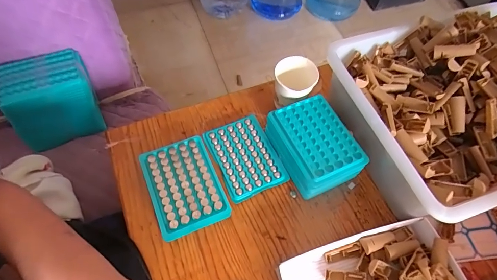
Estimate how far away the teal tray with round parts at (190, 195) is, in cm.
44.3
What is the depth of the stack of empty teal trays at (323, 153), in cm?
46.0
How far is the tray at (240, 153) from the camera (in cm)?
47.9
